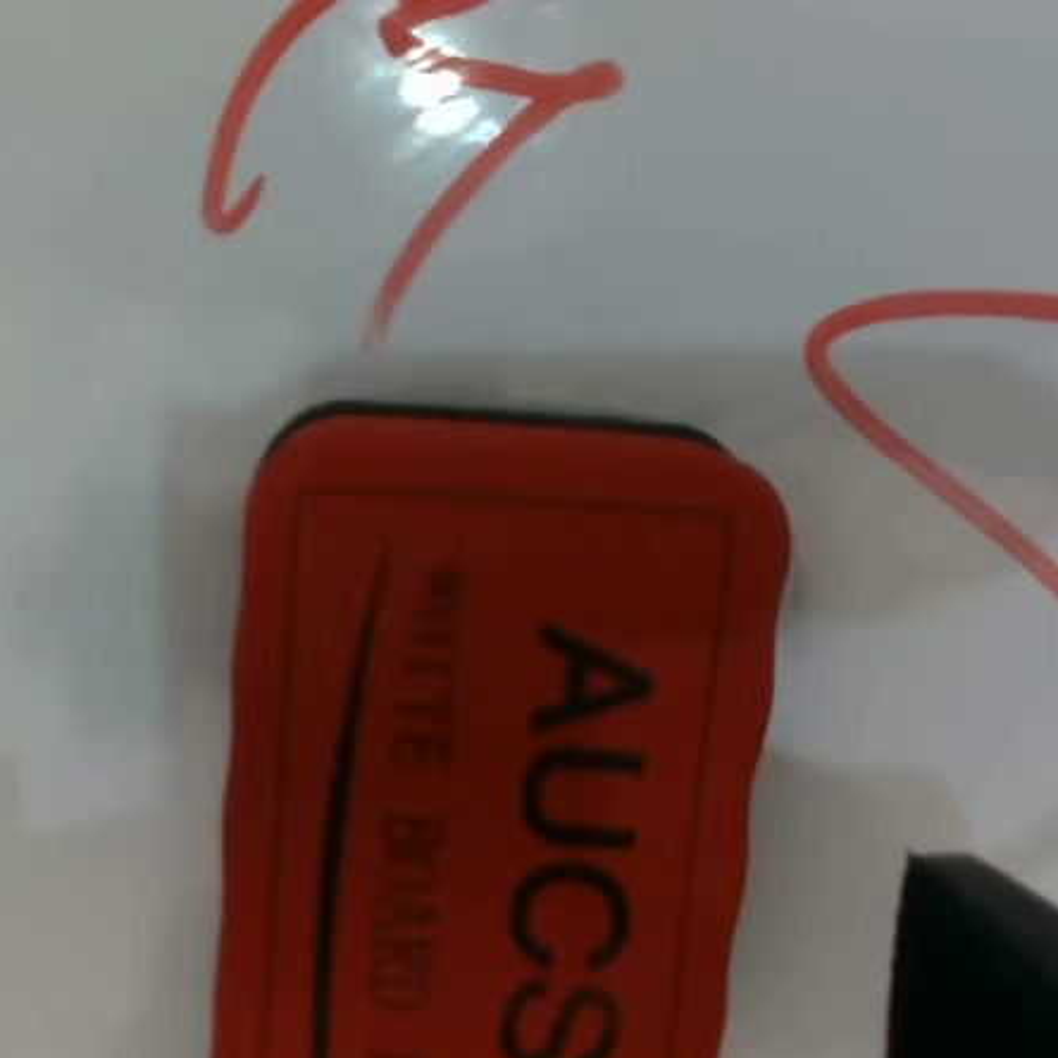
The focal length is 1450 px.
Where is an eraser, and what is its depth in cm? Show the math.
Pixel: (515, 813)
Opposite edges: (229, 771), (750, 808)
Apparent size = √((750 − 229)² + (808 − 771)²) = 522 px
Physical size ≈ 5.8 cm
Distance = focal length × physical size ÷ apparent size = 1450 × 5.8 ÷ 522 = 16.1 cm
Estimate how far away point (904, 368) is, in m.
0.174
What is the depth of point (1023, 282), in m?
0.172
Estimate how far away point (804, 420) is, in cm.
17.5
